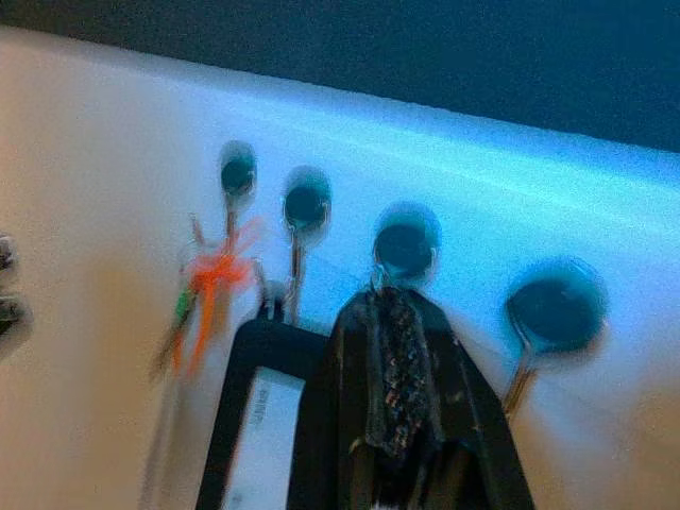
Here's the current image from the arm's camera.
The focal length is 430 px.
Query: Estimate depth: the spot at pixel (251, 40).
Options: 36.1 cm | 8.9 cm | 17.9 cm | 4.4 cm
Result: 17.9 cm
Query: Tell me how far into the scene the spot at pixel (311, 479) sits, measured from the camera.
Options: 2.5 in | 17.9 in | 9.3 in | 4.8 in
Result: 2.5 in
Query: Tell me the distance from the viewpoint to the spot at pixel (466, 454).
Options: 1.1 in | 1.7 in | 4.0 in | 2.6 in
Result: 2.6 in
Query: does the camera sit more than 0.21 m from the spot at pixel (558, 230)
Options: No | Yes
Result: No
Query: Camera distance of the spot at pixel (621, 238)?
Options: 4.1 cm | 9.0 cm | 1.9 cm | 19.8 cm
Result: 9.0 cm
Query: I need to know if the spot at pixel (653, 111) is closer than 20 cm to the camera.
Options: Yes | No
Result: Yes
